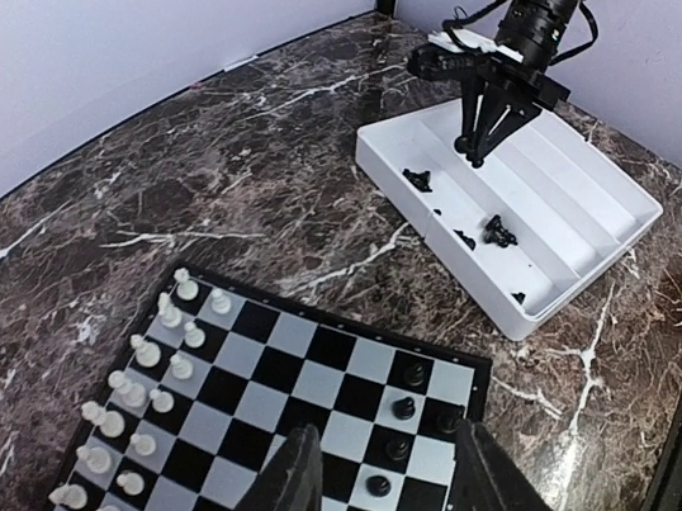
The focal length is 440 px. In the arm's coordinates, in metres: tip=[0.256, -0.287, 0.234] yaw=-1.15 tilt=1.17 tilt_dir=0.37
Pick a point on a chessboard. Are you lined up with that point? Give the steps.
Chessboard: at (176, 435)
Spot straight below the gripper: (346, 510)
Gap right in the image ≈ -0.123 m
Gap up in the image ≈ 0.039 m
Image right, in the arm's axes = (cos(yaw), sin(yaw)) = (cos(-1.15), sin(-1.15)) = (0.408, -0.913)
Image up, in the arm's axes = (-sin(yaw), cos(yaw)) = (0.913, 0.408)
Move = gap right × image right + gap up × image up = -0.123 × (0.408, -0.913) + 0.039 × (0.913, 0.408) = (-0.015, 0.128) m
Goal = tip + move = (0.256, -0.287) + (-0.015, 0.128) = (0.241, -0.159) m
Length of the move = √((-0.015)² + 0.128²) = 0.129 m
Lined up (within 0.02 m)? 0.129 ≥ 0.02, so no
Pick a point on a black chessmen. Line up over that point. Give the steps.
Black chessmen: at (379, 486)
Spot straight below the gripper: (346, 510)
Gap right in the image ≈ 0.021 m
Gap up in the image ≈ 0.017 m
Image right, in the arm's axes = (cos(yaw), sin(yaw)) = (cos(-1.15), sin(-1.15)) = (0.408, -0.913)
Image up, in the arm's axes = (-sin(yaw), cos(yaw)) = (0.913, 0.408)
Move = gap right × image right + gap up × image up = 0.021 × (0.408, -0.913) + 0.017 × (0.913, 0.408) = (0.024, -0.012) m
Goal = tip + move = (0.256, -0.287) + (0.024, -0.012) = (0.280, -0.299) m
Length of the move = √(0.024² + (-0.012)²) = 0.027 m
Lined up before the move (within 0.02 m)? 0.027 ≥ 0.02, so no
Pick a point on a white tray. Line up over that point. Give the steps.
White tray: at (573, 209)
Spot straight below the gripper: (346, 510)
Gap right in the image ≈ 0.237 m
Gap up in the image ≈ 0.288 m
Image right, in the arm's axes = (cos(yaw), sin(yaw)) = (cos(-1.15), sin(-1.15)) = (0.408, -0.913)
Image up, in the arm's axes = (-sin(yaw), cos(yaw)) = (0.913, 0.408)
Move = gap right × image right + gap up × image up = 0.237 × (0.408, -0.913) + 0.288 × (0.913, 0.408) = (0.360, -0.099) m
Goal = tip + move = (0.256, -0.287) + (0.360, -0.099) = (0.616, -0.386) m
Length of the move = √(0.360² + (-0.099)²) = 0.373 m
Lined up before the move (within 0.02 m)? 0.373 ≥ 0.02, so no
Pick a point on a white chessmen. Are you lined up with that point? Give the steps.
White chessmen: at (188, 289)
Spot straight below the gripper: (346, 510)
Gap right in the image ≈ -0.139 m
Gap up in the image ≈ 0.157 m
Image right, in the arm's axes = (cos(yaw), sin(yaw)) = (cos(-1.15), sin(-1.15)) = (0.408, -0.913)
Image up, in the arm's axes = (-sin(yaw), cos(yaw)) = (0.913, 0.408)
Move = gap right × image right + gap up × image up = -0.139 × (0.408, -0.913) + 0.157 × (0.913, 0.408) = (0.087, 0.191) m
Goal = tip + move = (0.256, -0.287) + (0.087, 0.191) = (0.343, -0.096) m
Length of the move = √(0.087² + 0.191²) = 0.210 m
Lined up (within 0.02 m)? 0.210 ≥ 0.02, so no
